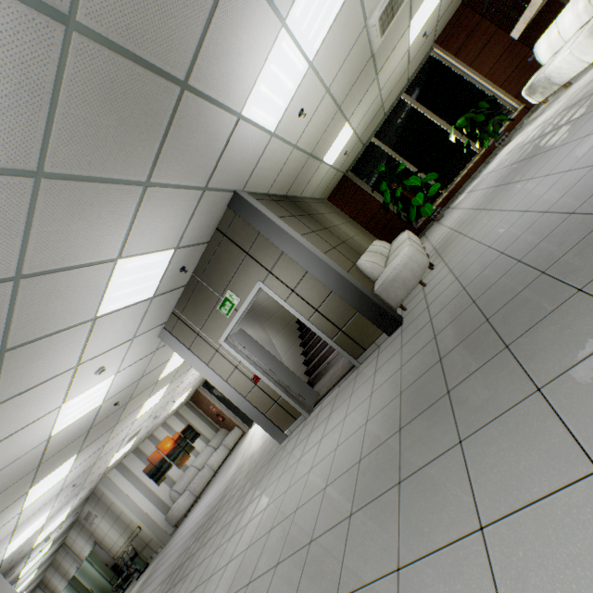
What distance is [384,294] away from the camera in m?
4.76

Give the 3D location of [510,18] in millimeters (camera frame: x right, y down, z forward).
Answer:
(5488, -7124, 7586)

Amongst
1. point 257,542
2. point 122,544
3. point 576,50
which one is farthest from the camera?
point 122,544

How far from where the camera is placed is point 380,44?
5453 mm

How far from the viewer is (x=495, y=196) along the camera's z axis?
4988 millimetres

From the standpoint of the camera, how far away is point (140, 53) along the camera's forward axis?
218 cm

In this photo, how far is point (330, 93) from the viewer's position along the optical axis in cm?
513

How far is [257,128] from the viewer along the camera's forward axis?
404cm

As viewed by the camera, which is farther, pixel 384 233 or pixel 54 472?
pixel 384 233

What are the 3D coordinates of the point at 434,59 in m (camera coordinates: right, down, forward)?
(3.92, -6.75, 8.45)

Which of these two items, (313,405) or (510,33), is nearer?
(313,405)

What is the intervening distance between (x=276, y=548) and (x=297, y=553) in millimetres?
530

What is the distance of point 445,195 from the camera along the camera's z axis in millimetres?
9039

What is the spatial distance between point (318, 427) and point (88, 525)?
45.3ft

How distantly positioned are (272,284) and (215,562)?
157 inches

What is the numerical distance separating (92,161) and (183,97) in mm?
1017

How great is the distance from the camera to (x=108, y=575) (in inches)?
502

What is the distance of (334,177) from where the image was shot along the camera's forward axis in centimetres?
912

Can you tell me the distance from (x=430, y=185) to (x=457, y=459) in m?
8.50

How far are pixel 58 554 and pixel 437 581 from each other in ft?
66.5

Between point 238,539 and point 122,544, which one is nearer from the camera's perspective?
point 238,539

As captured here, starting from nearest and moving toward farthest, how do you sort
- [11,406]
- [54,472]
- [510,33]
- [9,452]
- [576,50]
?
[11,406] < [9,452] < [576,50] < [54,472] < [510,33]

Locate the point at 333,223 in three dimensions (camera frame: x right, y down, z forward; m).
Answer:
(0.92, -1.84, 7.49)
